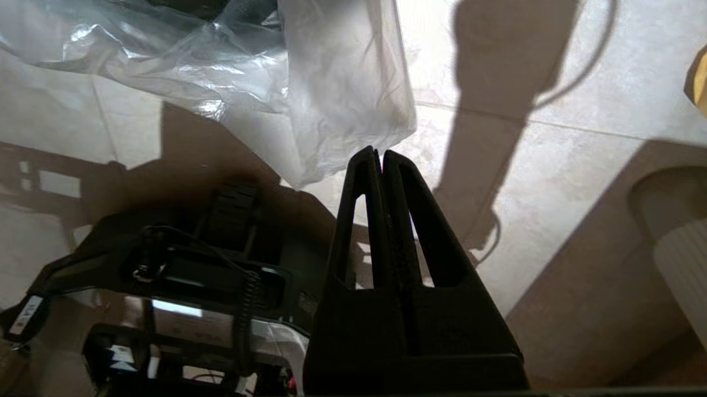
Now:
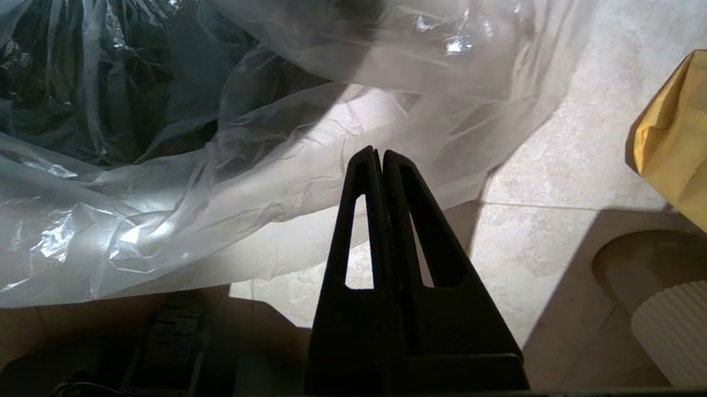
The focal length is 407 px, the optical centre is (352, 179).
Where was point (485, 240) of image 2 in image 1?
[523, 158]
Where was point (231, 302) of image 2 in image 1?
[281, 189]
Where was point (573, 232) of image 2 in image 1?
[614, 159]
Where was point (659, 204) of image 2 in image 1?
out of view
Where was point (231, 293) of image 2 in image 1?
[281, 183]
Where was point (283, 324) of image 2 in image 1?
[326, 215]
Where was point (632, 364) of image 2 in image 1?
[652, 298]
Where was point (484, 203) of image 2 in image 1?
[527, 121]
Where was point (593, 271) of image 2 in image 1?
[628, 201]
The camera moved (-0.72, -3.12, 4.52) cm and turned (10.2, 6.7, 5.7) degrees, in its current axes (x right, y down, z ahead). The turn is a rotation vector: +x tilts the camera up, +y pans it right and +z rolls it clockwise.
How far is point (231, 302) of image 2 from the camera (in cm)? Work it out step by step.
In image 1: (281, 189)
Lens distortion: small
With the camera's turn undone = (281, 189) rotated by (-10.2, -6.7, -5.7) degrees = (234, 274)
Shift in y = 274 - 302 = -28 px
Pixels from centre = 274 - 179 = 95 px
Depth = (focal length * move down - pixels from centre * move ahead) / shift = (407 * (-3.12) - 95 * 4.52) / (-28) = (-1269.84 - 429.4) / (-28) = -1699.24 / (-28) = 60.7 cm
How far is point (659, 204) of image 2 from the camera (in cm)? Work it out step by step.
In image 1: out of view, so can't triangulate
Depth by eye ~ 57.9 cm
